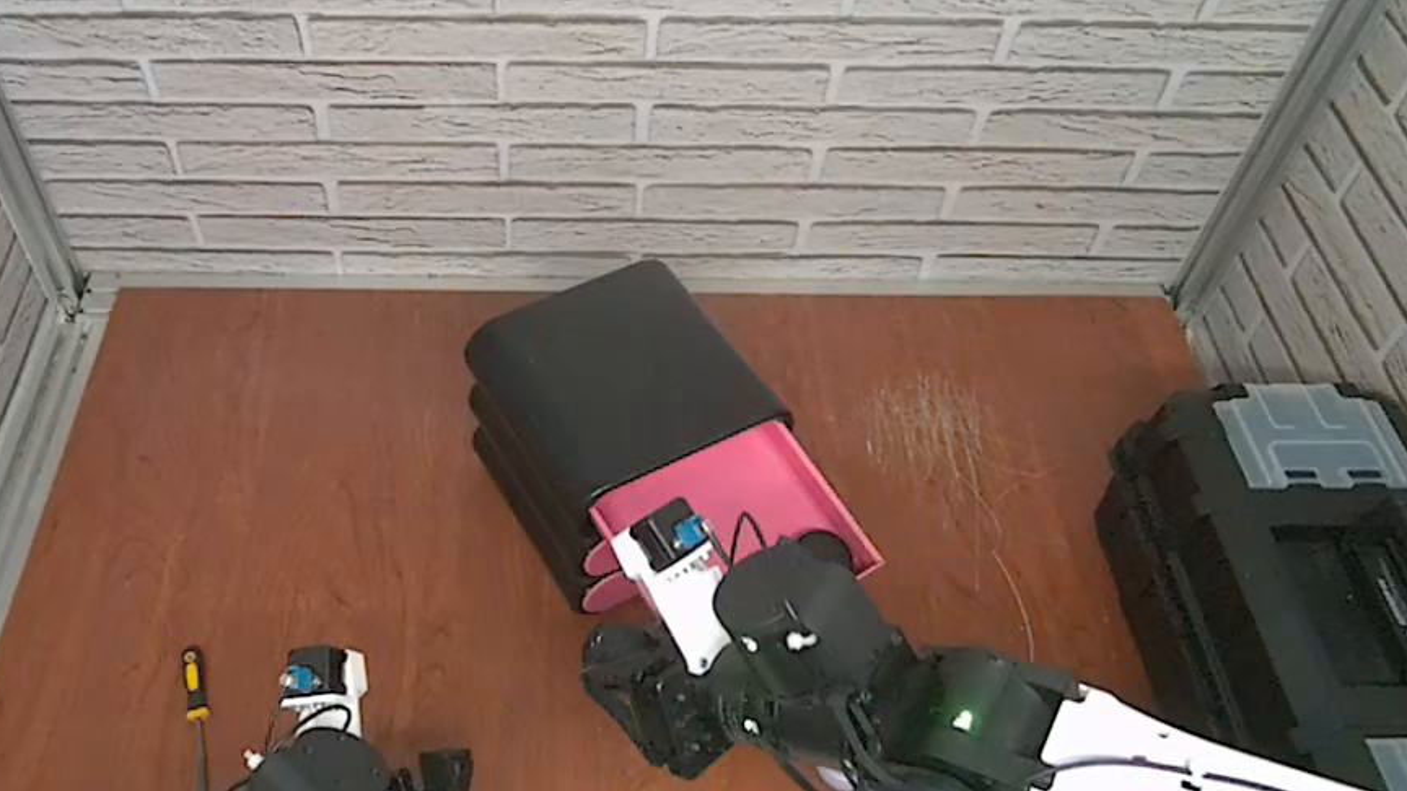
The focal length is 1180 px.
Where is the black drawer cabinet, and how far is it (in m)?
(588, 394), 0.962 m
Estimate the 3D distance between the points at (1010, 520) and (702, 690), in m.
0.52
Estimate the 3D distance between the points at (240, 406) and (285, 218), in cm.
20.8
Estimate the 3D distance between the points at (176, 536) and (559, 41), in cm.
55.4
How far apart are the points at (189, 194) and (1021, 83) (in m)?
0.81
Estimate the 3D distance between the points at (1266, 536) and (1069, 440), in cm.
28.4
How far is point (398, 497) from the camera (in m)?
1.06
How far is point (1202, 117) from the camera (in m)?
1.11
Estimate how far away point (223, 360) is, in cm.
117.0
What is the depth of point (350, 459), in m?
1.09
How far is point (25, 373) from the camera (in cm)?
120.3
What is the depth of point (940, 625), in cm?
99.7
